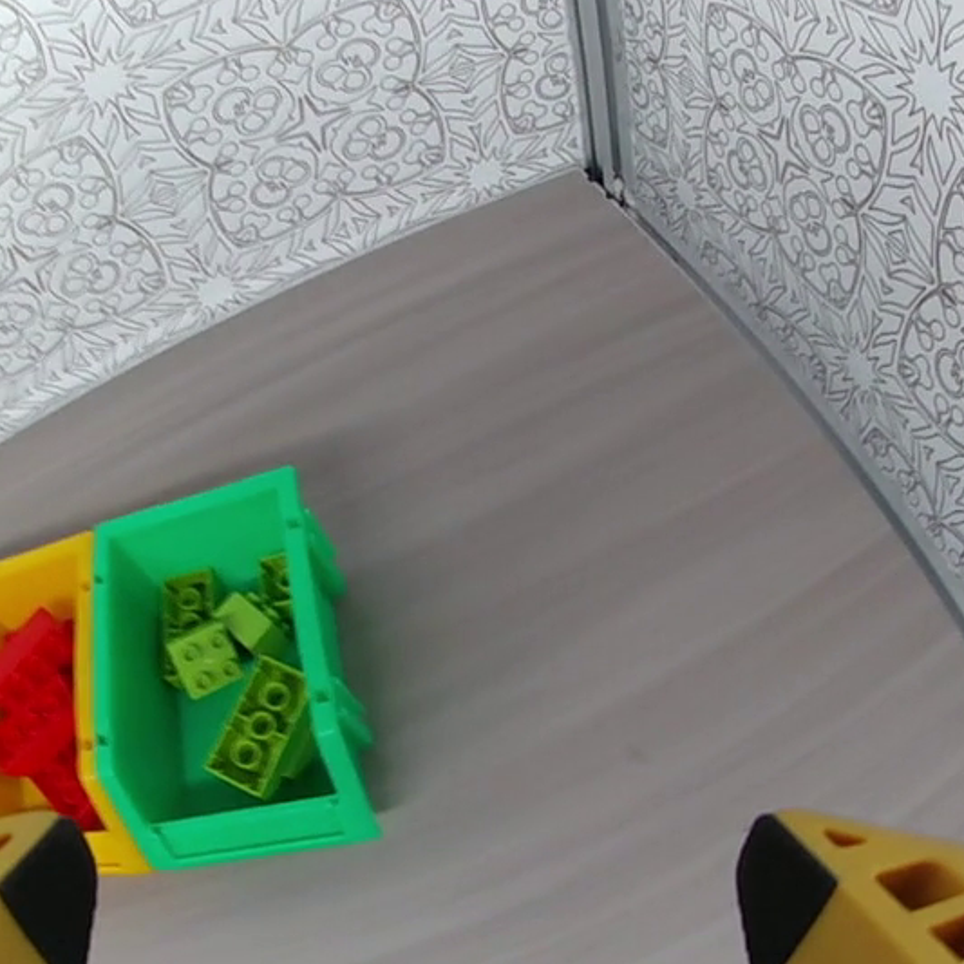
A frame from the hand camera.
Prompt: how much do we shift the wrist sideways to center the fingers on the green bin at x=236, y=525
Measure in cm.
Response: 10.5 centimetres to the left.

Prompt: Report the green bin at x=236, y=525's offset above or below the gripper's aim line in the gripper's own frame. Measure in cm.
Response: 11.0 centimetres down.

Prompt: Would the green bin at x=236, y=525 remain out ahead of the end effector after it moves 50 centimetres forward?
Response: No.

